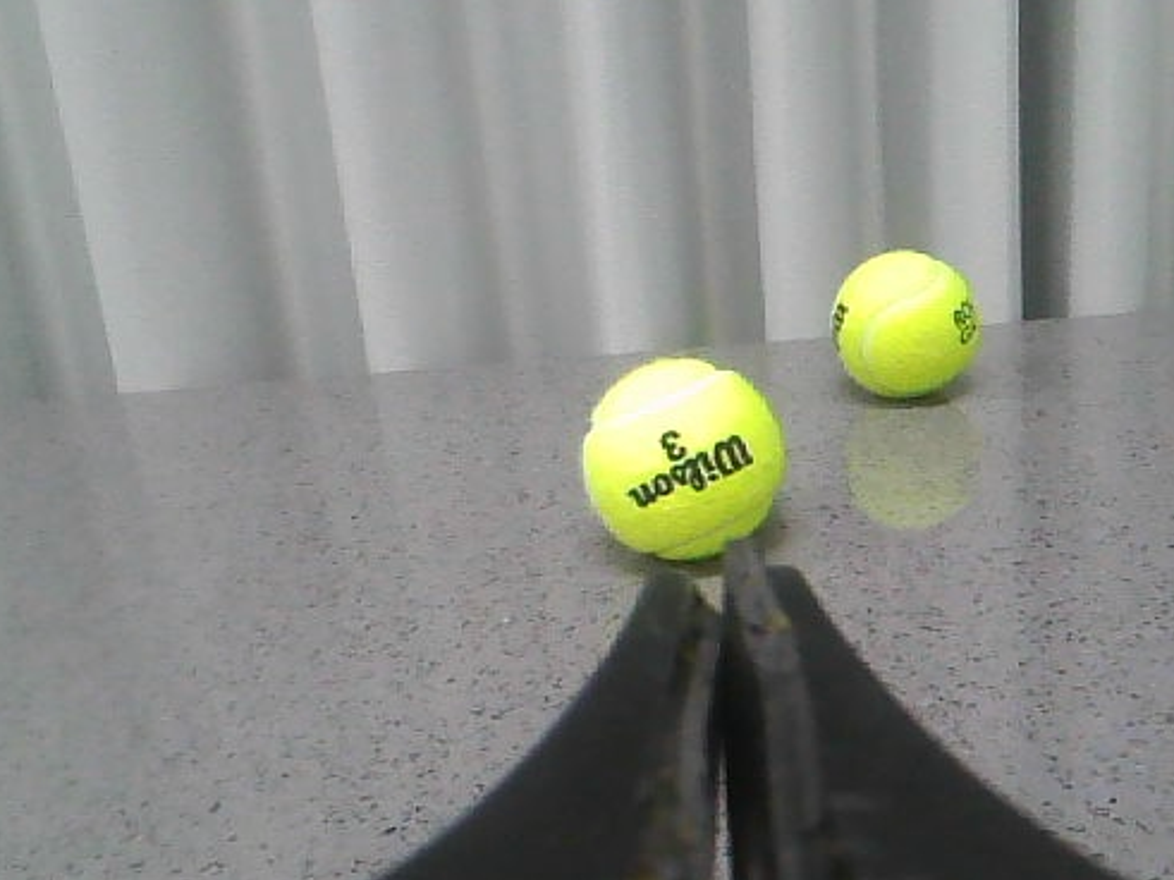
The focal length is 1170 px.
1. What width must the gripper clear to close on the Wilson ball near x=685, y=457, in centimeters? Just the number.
6.6
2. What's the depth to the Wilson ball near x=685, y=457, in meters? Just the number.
0.371
